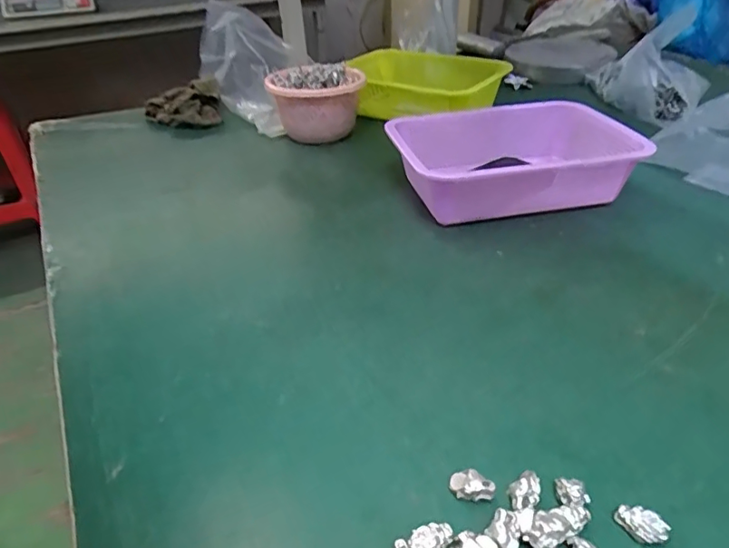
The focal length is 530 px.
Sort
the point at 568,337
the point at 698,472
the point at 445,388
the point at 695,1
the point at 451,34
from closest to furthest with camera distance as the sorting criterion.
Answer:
the point at 698,472 < the point at 445,388 < the point at 568,337 < the point at 451,34 < the point at 695,1

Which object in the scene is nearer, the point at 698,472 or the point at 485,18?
the point at 698,472

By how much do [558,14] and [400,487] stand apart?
72.82 inches

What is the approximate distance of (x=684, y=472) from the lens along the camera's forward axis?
328 millimetres

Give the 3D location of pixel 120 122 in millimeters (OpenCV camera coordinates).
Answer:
(-392, -244, 850)

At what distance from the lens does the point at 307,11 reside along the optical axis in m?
1.970

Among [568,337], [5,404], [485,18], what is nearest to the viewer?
[568,337]

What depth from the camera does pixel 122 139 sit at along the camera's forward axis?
81.7 cm

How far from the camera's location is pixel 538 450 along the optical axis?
0.341 metres

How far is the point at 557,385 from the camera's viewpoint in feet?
1.287

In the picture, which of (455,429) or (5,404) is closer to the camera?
(455,429)

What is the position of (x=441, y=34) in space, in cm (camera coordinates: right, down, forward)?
(14.9, -46.5, 103.0)

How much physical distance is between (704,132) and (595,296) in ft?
1.482

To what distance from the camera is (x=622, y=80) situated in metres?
0.859

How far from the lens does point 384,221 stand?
607 mm

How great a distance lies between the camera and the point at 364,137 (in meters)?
0.833

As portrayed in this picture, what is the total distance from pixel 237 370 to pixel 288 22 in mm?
722

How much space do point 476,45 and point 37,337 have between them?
4.410 feet

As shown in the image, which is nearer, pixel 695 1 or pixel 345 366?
pixel 345 366

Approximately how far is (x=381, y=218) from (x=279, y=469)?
34.0 centimetres

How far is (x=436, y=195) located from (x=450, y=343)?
0.592ft

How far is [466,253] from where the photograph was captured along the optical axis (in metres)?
0.543

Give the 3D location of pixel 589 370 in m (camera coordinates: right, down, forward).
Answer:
(0.171, 0.073, 0.403)
